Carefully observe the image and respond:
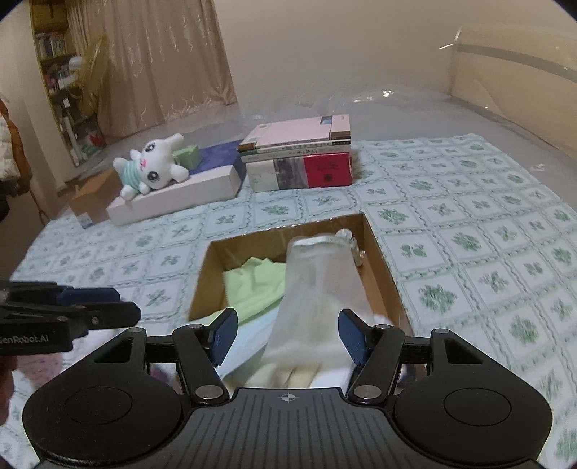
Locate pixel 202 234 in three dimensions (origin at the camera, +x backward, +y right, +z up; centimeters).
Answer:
(-49.8, -16.3, 2.8)

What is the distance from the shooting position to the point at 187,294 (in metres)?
0.39

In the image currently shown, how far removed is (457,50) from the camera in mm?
958

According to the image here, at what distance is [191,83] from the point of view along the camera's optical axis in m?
1.74

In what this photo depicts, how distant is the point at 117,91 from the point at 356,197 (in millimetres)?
2315

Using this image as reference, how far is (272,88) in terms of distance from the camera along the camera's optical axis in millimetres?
1193

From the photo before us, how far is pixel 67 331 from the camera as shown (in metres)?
0.11

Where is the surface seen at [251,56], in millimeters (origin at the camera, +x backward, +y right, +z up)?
(-1075, -177, 947)

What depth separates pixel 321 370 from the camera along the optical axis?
8.09 inches

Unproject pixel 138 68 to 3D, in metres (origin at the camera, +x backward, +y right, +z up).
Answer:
(-1.570, -1.215, 1.467)

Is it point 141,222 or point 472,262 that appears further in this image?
point 141,222

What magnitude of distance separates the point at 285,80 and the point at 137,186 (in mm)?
981

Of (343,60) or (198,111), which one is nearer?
(343,60)

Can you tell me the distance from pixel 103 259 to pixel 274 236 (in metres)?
0.43

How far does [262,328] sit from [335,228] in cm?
16.7

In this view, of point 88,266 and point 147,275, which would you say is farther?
point 88,266

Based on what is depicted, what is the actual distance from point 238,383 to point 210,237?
324 mm

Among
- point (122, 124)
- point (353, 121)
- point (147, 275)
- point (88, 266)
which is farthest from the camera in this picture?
point (122, 124)

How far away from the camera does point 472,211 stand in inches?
16.21

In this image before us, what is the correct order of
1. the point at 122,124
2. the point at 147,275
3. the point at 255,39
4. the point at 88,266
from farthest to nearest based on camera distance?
the point at 122,124 → the point at 255,39 → the point at 88,266 → the point at 147,275

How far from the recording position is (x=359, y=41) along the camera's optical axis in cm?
102.9

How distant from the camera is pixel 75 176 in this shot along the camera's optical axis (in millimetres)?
1370

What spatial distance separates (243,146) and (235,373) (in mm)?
466
